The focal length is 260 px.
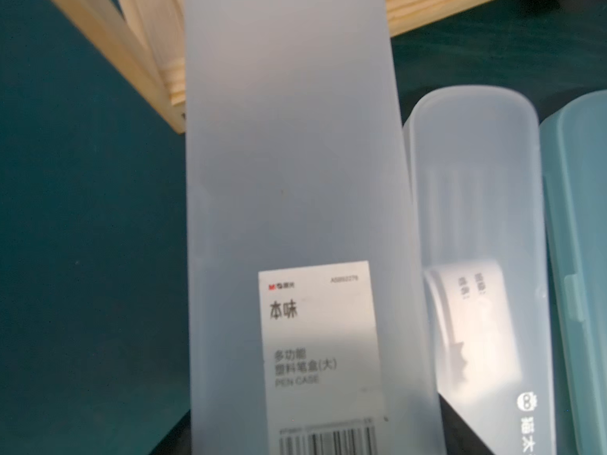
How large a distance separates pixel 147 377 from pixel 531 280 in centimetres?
21.8

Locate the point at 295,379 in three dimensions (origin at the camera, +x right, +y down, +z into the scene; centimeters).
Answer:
(-0.2, 3.7, 6.7)

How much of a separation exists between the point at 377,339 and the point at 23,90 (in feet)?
0.726

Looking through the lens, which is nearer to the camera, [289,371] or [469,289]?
[289,371]

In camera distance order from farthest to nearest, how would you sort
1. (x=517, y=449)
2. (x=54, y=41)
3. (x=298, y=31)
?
(x=54, y=41) → (x=517, y=449) → (x=298, y=31)

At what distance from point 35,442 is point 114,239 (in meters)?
0.108

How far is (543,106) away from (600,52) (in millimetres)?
52

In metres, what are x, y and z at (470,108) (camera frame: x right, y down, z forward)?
(0.095, -0.063, 0.146)

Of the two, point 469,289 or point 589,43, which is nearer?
point 469,289

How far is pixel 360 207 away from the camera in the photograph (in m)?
0.086

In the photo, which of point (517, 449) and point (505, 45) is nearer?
point (517, 449)

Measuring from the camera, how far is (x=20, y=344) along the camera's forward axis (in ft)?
0.499

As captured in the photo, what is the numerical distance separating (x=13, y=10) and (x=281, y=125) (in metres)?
0.186

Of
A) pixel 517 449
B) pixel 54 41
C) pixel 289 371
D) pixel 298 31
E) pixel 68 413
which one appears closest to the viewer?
pixel 289 371

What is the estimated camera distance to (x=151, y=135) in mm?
161

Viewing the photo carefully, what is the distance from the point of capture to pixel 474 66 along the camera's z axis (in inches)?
6.29

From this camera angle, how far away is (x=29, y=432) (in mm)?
148

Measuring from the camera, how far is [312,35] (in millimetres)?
103

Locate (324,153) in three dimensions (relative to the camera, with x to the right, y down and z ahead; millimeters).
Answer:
(8, -24, 93)

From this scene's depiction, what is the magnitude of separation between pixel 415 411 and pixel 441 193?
0.109 meters

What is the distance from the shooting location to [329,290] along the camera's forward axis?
0.245ft

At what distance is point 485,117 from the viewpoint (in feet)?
0.475

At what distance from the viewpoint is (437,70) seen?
16.0 centimetres
